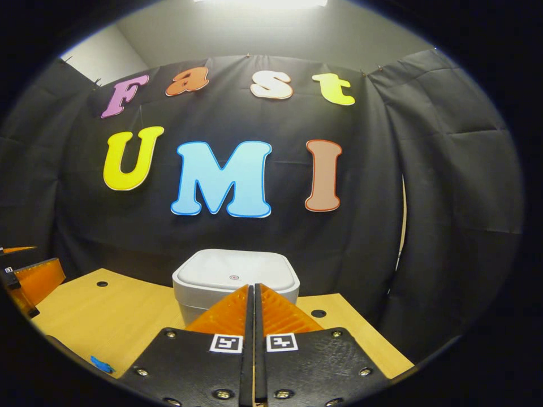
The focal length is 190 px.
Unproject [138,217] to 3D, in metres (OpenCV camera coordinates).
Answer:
(-0.509, 0.058, 0.557)

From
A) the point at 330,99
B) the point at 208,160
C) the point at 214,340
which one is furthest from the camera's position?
the point at 330,99

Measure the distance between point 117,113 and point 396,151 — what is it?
1321 millimetres

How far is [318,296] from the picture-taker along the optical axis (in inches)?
27.17

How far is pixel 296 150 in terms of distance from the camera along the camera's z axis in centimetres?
63.2

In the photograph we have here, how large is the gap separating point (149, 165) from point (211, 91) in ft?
1.462

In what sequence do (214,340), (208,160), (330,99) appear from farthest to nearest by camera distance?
(330,99), (208,160), (214,340)

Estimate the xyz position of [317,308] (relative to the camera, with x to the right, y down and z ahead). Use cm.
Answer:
(19.1, 46.3, 57.8)

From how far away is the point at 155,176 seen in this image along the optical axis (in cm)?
56.4

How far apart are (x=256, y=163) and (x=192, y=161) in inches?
8.97

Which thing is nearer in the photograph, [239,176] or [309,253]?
[239,176]

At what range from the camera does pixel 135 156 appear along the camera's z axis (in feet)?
1.776

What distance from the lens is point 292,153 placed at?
0.629 metres

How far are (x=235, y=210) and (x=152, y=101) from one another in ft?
2.301

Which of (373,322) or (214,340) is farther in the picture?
(373,322)

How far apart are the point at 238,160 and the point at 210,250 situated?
35.6 cm

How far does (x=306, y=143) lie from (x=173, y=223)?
594mm

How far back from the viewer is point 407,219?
0.588m

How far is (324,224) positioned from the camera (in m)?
0.679

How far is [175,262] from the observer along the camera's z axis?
588 mm

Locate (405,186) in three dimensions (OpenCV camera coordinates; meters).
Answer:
(0.576, -0.088, 0.610)

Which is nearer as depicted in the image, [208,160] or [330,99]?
[208,160]

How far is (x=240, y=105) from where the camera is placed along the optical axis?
61.5 centimetres
